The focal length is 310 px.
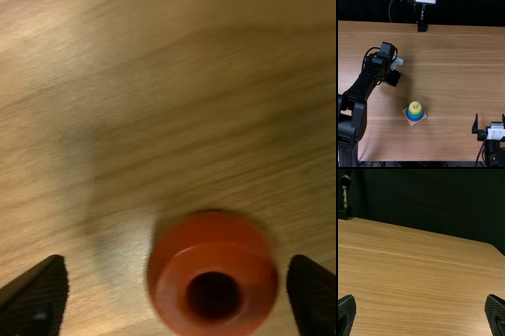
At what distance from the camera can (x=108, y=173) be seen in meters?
0.102

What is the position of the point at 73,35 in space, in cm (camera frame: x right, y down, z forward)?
(-2.8, -3.9, 9.0)

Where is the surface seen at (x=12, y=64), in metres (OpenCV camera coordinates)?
(-0.047, -0.032, 0.093)

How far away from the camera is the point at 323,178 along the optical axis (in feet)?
0.329

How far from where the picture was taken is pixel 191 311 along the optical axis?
0.308 ft

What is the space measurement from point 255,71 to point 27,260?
10.3 centimetres

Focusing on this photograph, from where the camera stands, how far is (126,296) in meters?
0.116

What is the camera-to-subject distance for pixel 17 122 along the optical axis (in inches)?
3.85

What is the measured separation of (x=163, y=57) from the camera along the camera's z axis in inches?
3.58

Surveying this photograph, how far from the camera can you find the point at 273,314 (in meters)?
0.116

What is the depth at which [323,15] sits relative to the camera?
0.086 meters

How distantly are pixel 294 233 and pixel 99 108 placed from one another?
0.079 meters

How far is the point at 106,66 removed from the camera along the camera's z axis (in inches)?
3.62

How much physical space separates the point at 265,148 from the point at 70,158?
0.064m

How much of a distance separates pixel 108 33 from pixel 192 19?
2.5 cm

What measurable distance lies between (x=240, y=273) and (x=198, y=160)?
1.45 inches

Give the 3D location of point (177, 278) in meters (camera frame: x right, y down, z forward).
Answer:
(0.003, 0.033, 0.090)
